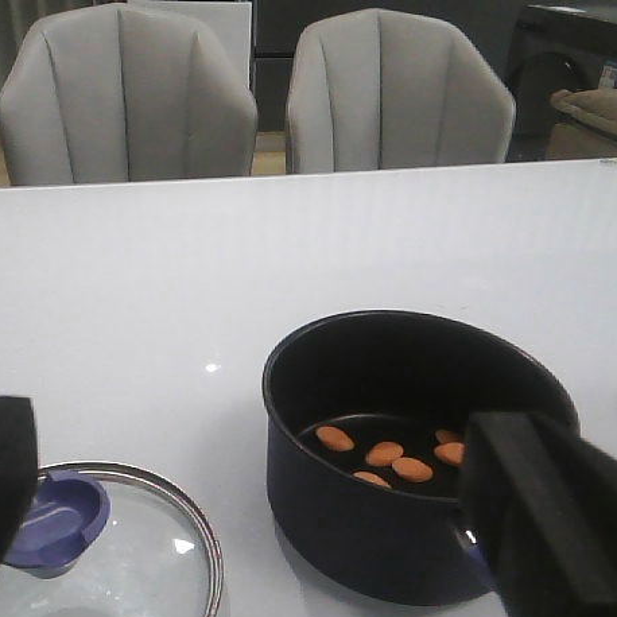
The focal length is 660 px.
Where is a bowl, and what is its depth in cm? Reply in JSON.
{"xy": [398, 376], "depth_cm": 46.0}
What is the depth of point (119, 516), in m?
0.397
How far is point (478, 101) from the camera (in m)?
1.338
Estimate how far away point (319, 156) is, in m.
1.328
